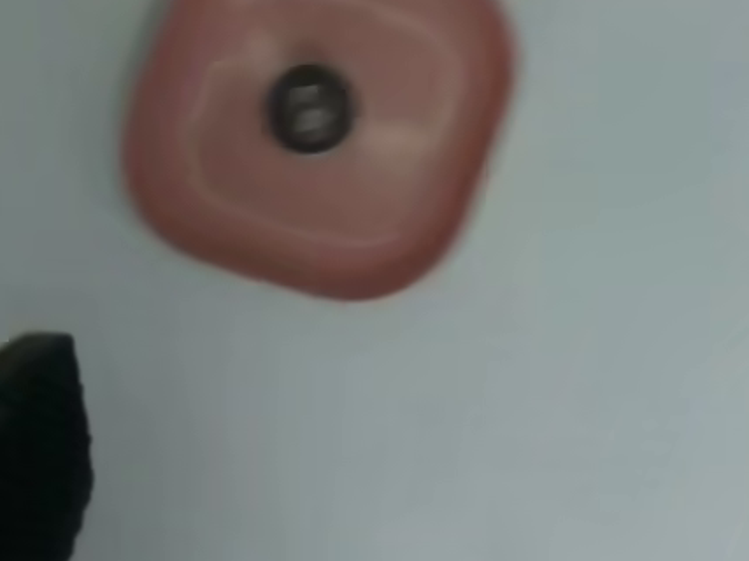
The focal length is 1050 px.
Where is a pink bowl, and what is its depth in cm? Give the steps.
Location: (328, 76)
Opposite edges: (152, 47), (483, 164)
Apparent size = sqrt((483 - 152)^2 + (164 - 47)^2) = 351 px
Physical size ≈ 13.2 cm
Distance from the camera = focal length * physical size / apparent size = 1050 * 13.2 / 351 = 39.5 cm
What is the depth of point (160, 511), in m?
0.382
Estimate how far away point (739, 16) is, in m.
0.418
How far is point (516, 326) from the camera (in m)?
0.403
